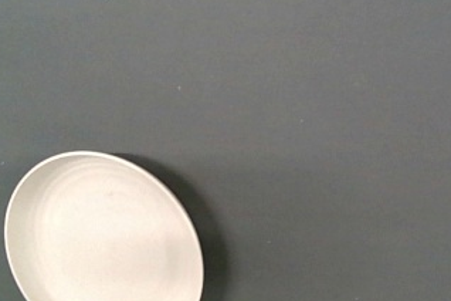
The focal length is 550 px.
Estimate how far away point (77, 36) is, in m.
0.474
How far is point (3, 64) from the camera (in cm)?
49.7
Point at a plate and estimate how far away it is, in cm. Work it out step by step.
Pixel: (101, 239)
Edge pixels: (5, 215), (202, 286)
Apparent size = sqrt((202 - 5)^2 + (286 - 215)^2) = 209 px
Real size ≈ 19.4 cm
Depth = focal length * real size / apparent size = 550 * 19.4 / 209 = 51.1 cm
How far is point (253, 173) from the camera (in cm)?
47.0
